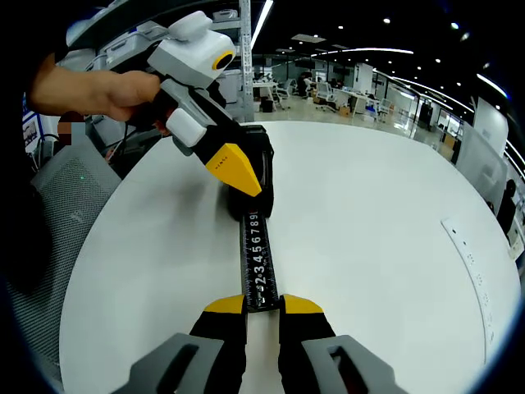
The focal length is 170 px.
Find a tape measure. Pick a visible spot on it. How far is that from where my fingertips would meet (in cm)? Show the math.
Where the fingertips would meet: at (269, 289), depth: about 12.5 cm
Tape measure: at (259, 286), depth: about 11.4 cm
Forward = object depth - fingertip depth = 11.4 - 12.5 = -1.1 cm
Right of the fingertips: about -0.7 cm
Down from the fingertips: about -0.7 cm
Straight-line distance = sqrt(forward^2 + right^2 + down^2) = sqrt((-1.1)^2 + (-0.7)^2 + (-0.7)^2) = 1.5 cm
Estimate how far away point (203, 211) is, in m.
0.199
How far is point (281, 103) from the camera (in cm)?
394.3
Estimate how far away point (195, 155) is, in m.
0.323
